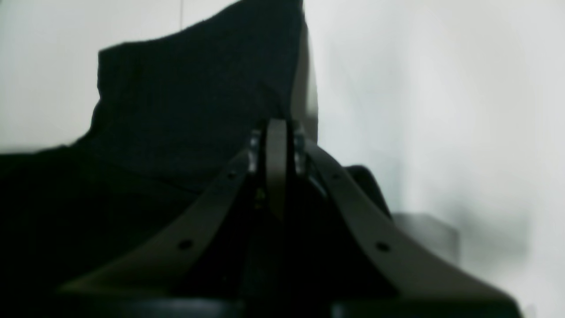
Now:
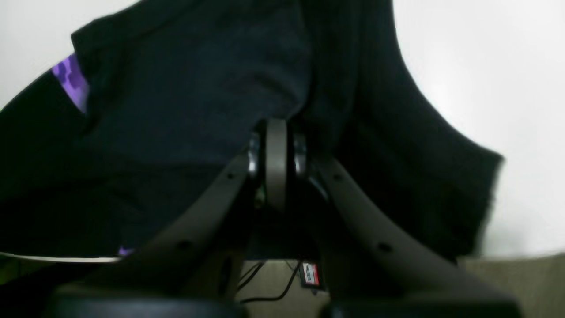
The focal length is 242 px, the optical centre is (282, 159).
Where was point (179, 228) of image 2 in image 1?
on the gripper
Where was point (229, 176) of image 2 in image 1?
on the gripper
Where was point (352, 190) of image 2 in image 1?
on the gripper
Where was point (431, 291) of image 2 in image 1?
on the gripper
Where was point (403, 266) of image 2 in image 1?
on the gripper
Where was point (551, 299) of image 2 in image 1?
out of view
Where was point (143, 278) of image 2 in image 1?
on the gripper
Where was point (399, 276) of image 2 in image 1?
on the gripper
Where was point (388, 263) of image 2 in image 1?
on the gripper
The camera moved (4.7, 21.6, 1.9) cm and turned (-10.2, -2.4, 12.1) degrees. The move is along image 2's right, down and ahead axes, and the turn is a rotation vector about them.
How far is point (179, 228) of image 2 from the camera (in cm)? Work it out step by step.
In image 1: it moves with the camera, so can't triangulate
Estimated depth ≈ 6.3 cm
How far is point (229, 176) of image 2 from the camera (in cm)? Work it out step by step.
In image 1: it moves with the camera, so can't triangulate
Estimated depth ≈ 8.8 cm
